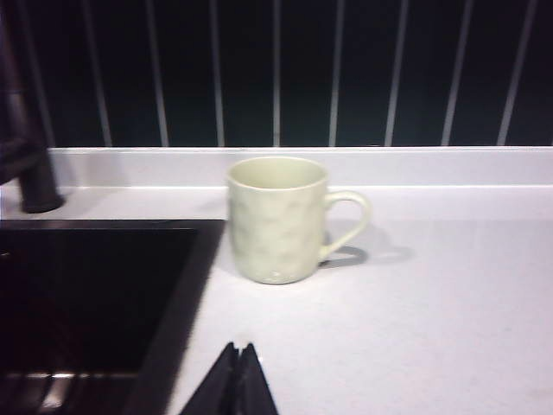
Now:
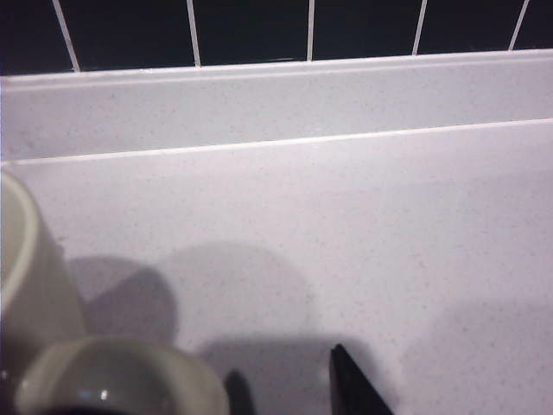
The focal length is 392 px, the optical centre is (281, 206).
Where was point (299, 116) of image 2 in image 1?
[380, 173]
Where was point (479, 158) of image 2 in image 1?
[482, 199]
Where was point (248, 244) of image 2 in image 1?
[357, 220]
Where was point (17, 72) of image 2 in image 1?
[249, 147]
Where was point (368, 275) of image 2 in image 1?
[414, 233]
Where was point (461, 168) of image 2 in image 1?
[470, 202]
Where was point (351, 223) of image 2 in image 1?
[407, 217]
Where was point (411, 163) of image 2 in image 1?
[442, 199]
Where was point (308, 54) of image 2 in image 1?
[385, 143]
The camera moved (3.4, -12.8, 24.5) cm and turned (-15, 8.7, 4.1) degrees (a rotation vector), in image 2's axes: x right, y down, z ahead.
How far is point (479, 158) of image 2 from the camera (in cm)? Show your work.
Same point in image 1: (482, 199)
Lens distortion: small
Corrected for the turn = (482, 199) rotated by (15, -8.7, -4.1) degrees = (414, 85)
Disparity in y = 85 − 158 = -73 px
Pixels from centre = 85 − 206 = -121 px
Depth = (focal length × move down − pixels from centre × move ahead) ÷ disparity = (392 × (-12.8) − (-121) × 24.5) ÷ (-73) = (-5017.6 − (-2964.5)) ÷ (-73) = -2053.1 ÷ (-73) = 28.1 cm
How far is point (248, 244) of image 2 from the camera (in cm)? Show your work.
Same point in image 1: (357, 220)
Lens distortion: small
Corrected for the turn = (357, 220) rotated by (15, -8.7, -4.1) degrees = (295, 113)
Disparity in y = 113 − 244 = -131 px
Pixels from centre = 113 − 206 = -93 px
Depth = (focal length × move down − pixels from centre × move ahead) ÷ disparity = (392 × (-12.8) − (-93) × 24.5) ÷ (-131) = (-5017.6 − (-2278.5)) ÷ (-131) = -2739.1 ÷ (-131) = 20.9 cm
